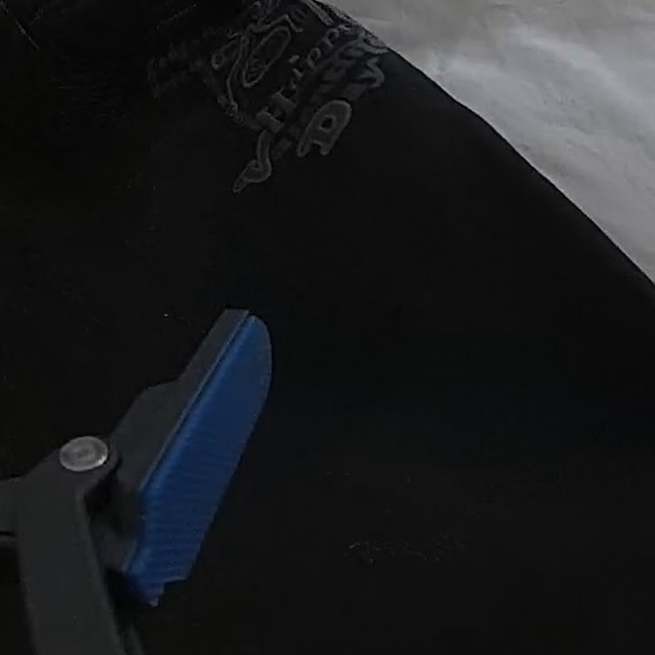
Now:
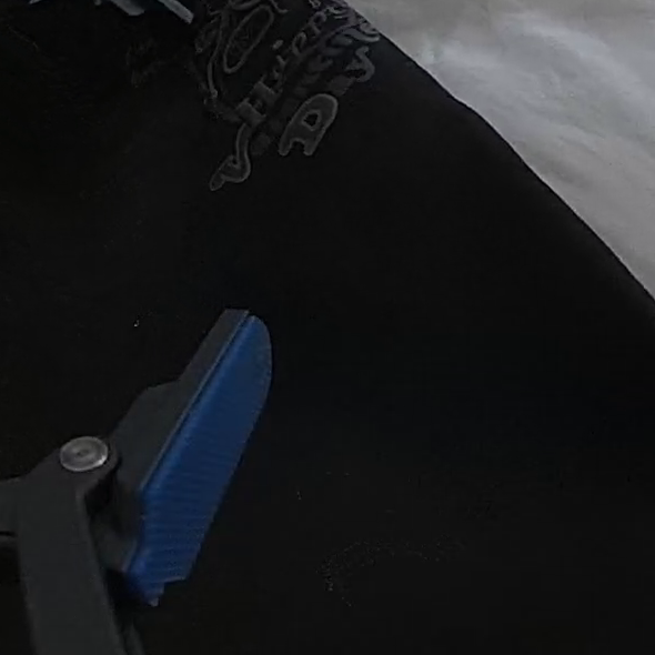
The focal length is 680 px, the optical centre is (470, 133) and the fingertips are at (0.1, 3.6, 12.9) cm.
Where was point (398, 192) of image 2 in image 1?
[410, 189]
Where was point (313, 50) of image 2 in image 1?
[327, 63]
